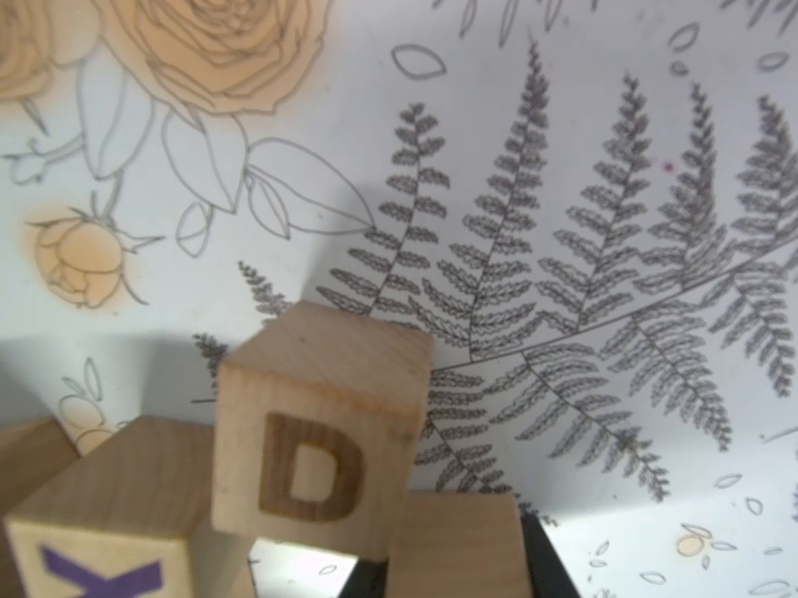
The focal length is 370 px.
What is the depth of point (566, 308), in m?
0.080
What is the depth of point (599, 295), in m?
0.079
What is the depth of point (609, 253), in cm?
7.6
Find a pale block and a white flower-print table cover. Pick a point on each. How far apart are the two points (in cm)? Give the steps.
Pale block: at (460, 596), depth ≈ 7.2 cm
White flower-print table cover: at (650, 193), depth ≈ 7.3 cm
Offset in the image plane ≈ 8.2 cm
Depth offset = 7.3 − 7.2 = 0.1 cm
Distance = √(offset in the image plane² + depth offset²) = √(8.2² + 0.1²) = 8.2 cm
